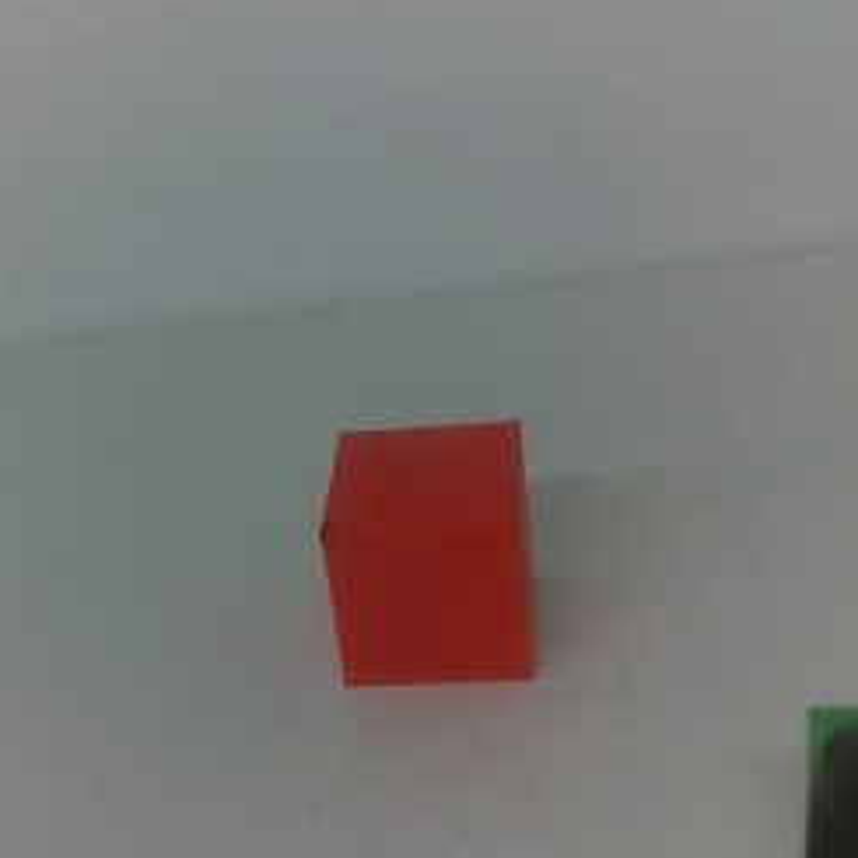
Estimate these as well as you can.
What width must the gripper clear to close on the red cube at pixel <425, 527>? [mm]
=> 49 mm
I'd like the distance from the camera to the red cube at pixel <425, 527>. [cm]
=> 38.7 cm
